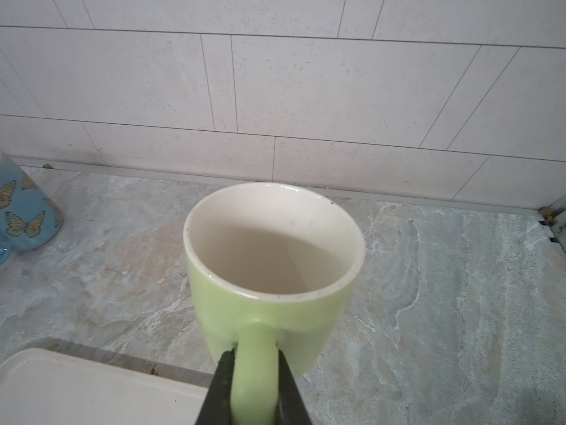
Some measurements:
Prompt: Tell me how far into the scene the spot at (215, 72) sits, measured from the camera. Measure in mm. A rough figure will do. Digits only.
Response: 319

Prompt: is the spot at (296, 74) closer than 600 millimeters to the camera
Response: Yes.

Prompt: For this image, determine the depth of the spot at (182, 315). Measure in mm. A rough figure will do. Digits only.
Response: 274

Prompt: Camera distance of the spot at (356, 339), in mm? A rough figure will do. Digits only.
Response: 282

